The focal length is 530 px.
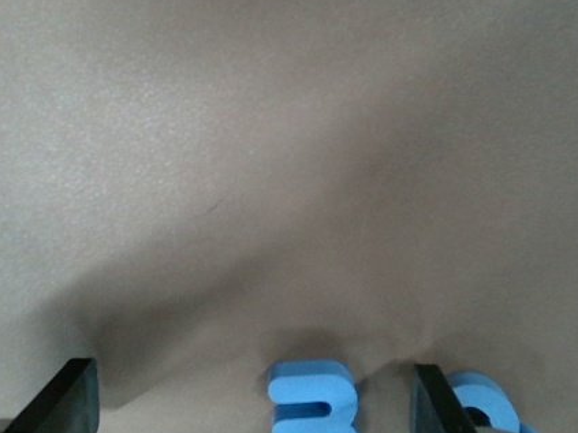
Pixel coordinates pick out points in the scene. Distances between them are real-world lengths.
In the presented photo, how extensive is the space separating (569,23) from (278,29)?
71mm

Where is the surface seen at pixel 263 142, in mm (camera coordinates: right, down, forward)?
(-7, -19, 133)

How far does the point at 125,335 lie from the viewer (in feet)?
0.49

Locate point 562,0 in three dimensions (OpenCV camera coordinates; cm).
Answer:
(6.6, -5.2, 12.4)

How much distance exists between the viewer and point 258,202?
0.14m

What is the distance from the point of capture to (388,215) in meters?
0.14

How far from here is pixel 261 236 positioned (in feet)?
0.46

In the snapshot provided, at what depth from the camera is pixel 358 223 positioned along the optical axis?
0.14 metres

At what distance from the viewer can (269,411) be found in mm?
156

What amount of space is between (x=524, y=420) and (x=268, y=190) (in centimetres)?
10.2

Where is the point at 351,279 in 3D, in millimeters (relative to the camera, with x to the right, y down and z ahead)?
(17, 17, 144)

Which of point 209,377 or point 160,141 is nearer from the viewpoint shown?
point 160,141

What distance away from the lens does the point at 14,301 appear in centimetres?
14.6

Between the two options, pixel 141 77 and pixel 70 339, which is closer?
pixel 141 77

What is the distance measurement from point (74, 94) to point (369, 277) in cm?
9.0

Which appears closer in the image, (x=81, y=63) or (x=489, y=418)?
(x=81, y=63)

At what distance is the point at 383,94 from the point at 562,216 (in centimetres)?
5.8

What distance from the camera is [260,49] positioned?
127 millimetres

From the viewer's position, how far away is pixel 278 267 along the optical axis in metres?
0.14

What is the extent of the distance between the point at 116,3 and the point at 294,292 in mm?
86

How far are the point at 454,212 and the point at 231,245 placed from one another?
59 mm
